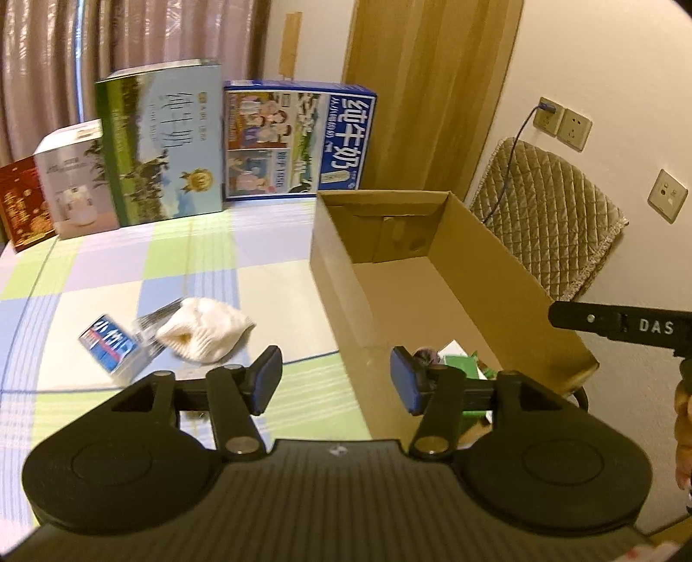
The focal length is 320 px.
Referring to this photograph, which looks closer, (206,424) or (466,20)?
(206,424)

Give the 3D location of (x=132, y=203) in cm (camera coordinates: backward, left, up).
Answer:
(-47.3, 35.9, 12.4)

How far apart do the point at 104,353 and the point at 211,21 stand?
52.94 inches

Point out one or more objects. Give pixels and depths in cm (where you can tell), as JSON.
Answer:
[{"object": "white cloth", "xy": [205, 330], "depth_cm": 31.5}, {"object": "pink curtain", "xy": [52, 65]}]

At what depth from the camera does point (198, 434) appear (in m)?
0.279

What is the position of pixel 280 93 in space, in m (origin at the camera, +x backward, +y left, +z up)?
(-0.489, 0.098, 0.313)

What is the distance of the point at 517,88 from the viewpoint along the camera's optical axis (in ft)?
2.306

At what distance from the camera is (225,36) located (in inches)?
40.23

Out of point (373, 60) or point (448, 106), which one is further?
point (448, 106)

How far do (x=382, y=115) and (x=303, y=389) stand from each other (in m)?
0.621

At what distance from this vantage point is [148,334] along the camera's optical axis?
32.8 centimetres

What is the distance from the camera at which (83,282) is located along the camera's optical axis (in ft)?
1.268

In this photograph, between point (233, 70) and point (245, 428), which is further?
point (233, 70)

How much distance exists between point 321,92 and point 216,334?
440mm

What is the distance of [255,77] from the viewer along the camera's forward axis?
3.871 ft

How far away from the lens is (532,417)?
0.062 m

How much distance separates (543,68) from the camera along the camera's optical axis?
1.970 feet

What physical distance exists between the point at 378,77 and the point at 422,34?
159 mm
